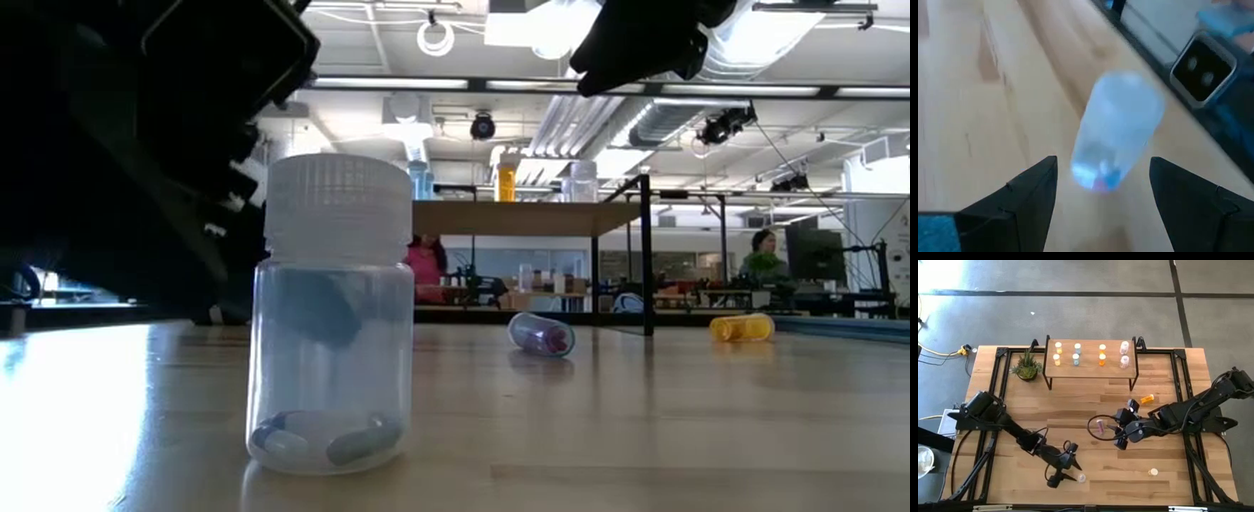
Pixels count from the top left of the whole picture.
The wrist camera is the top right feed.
estimated depth of the surface at (1084, 71)	20.5 cm.
depth margin the surface at (1075, 17) over the surface at (1078, 81)	7.3 cm.
nearest pick (the surface at (1160, 223), the pale blue pill bottle near (1115, 130))	The pale blue pill bottle near (1115, 130).
the surface at (952, 160) depth (from camera)	12.9 cm.
closer: the surface at (1054, 98) or the surface at (1128, 228)	The surface at (1128, 228).
